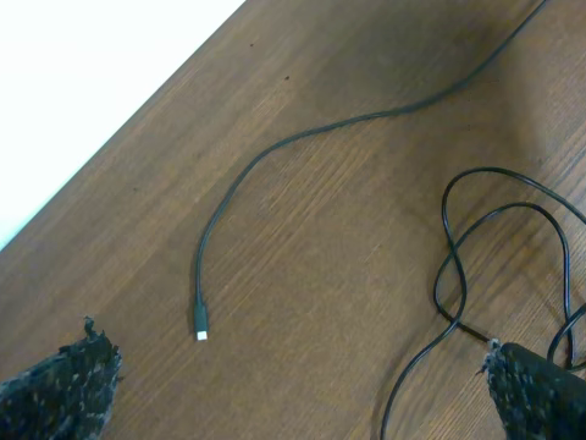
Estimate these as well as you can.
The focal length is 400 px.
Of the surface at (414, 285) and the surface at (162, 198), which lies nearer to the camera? surface at (414, 285)
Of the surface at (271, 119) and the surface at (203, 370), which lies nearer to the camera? surface at (203, 370)
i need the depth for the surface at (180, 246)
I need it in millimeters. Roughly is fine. 389
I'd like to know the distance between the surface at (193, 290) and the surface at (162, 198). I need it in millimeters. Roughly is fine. 105
